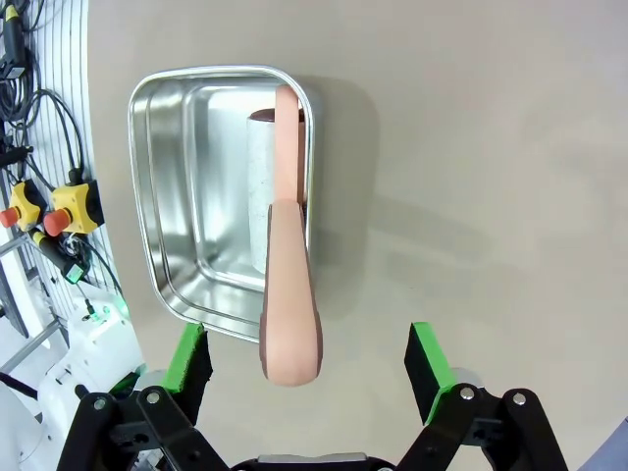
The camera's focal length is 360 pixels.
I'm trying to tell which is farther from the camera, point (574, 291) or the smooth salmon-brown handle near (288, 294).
Point (574, 291).
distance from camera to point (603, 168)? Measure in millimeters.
I'd estimate 176 millimeters.
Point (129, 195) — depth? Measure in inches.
12.0 inches or so.
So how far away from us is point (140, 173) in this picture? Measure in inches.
8.7 inches, roughly.
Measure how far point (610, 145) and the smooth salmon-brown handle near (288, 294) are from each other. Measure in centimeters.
I'd say 22.2 centimeters.
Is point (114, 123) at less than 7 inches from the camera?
No.
